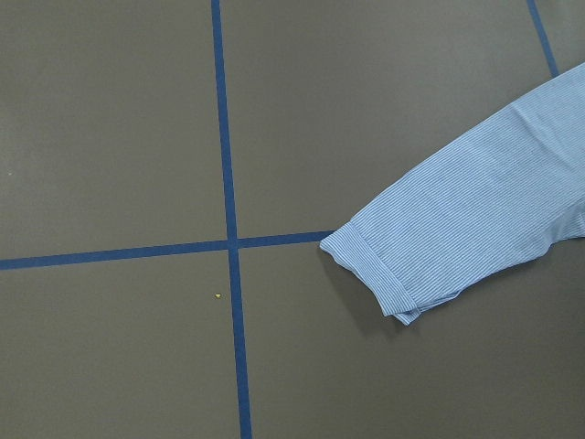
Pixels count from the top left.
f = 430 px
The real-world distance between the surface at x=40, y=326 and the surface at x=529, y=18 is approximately 65.6cm.
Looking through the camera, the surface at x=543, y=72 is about 51.3cm away.
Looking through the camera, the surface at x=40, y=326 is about 39.6cm away.
